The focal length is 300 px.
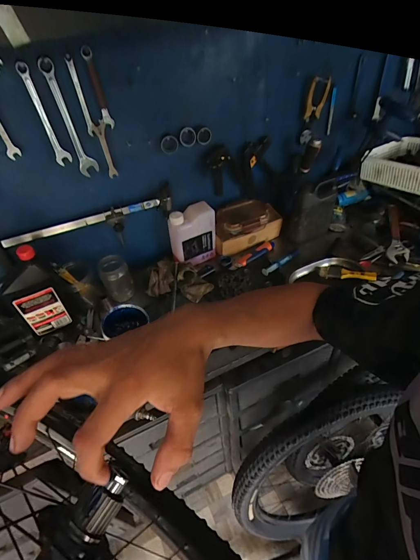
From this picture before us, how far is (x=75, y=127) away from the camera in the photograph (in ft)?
2.002

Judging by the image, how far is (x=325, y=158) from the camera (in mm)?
904

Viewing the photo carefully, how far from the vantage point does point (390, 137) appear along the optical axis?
0.963 meters

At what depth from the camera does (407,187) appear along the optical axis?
3.023 ft

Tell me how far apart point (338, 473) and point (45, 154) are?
3.652ft

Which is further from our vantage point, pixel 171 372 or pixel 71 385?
pixel 171 372

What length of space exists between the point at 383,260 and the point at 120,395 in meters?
0.838

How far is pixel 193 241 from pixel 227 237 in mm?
98

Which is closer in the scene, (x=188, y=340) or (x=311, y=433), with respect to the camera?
(x=188, y=340)

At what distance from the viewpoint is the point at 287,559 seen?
40.48 inches

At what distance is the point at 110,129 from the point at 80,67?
0.384 feet

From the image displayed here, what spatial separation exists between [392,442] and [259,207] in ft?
2.383

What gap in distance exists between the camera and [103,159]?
66.1 cm

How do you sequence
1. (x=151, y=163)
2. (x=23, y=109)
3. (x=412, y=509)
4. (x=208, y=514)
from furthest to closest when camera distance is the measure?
(x=208, y=514)
(x=151, y=163)
(x=23, y=109)
(x=412, y=509)

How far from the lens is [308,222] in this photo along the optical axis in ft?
2.967

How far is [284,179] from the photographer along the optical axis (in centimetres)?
89.9

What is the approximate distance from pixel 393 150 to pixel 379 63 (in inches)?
11.66

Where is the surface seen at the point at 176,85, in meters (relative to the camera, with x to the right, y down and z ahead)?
(-0.095, -0.554, 0.853)

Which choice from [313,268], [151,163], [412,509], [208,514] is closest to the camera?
[412,509]

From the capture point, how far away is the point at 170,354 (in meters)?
0.257

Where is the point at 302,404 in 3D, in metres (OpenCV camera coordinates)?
(0.309, 0.415, 1.001)

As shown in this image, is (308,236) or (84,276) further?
(308,236)

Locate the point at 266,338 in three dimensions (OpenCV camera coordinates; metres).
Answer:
(0.071, 0.074, 0.379)
